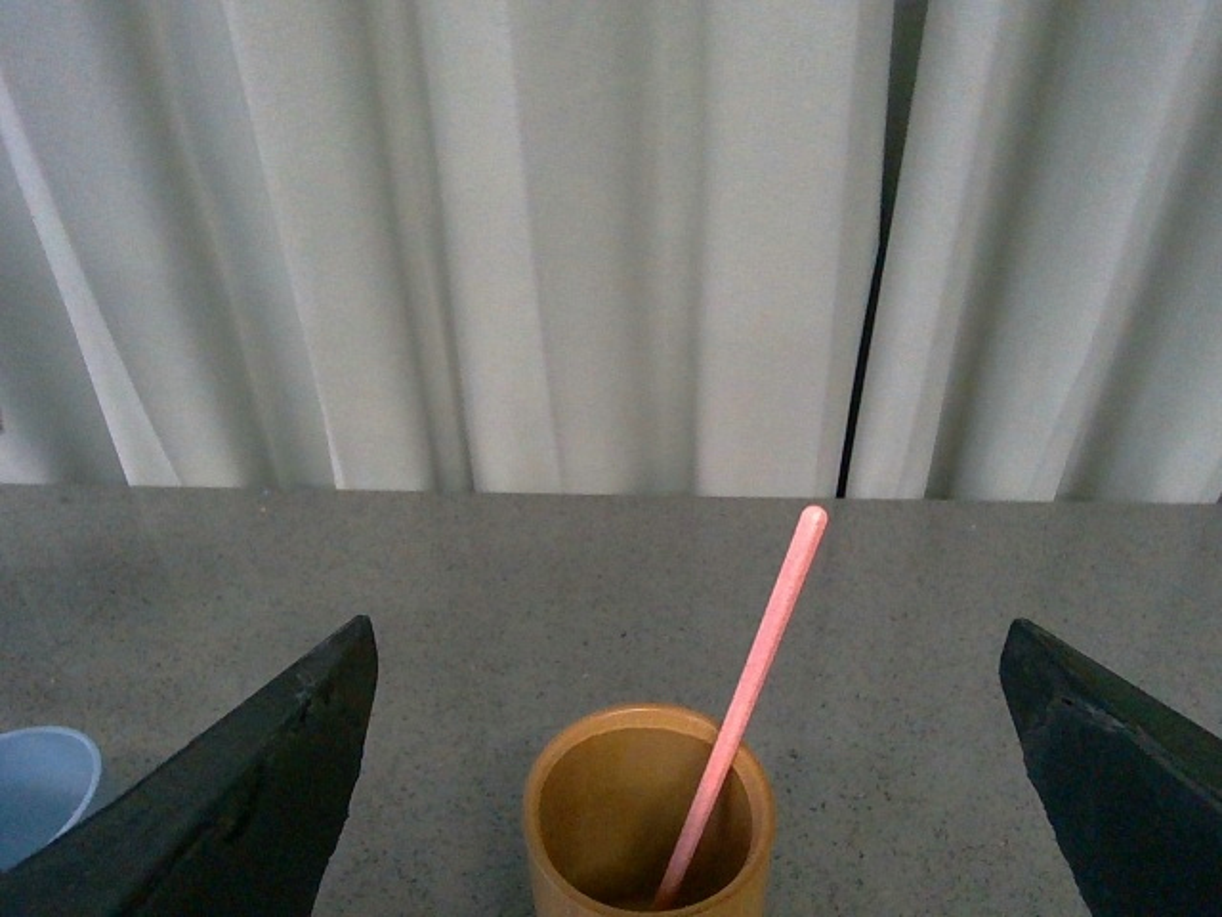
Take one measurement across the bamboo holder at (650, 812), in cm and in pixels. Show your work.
Real span ≈ 8.2 cm
Opposite edges: (524, 810), (774, 810)
Span in the image = 774 - 524 = 250 px
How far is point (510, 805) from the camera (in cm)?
39.2
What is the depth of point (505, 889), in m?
0.351
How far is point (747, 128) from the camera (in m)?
0.500
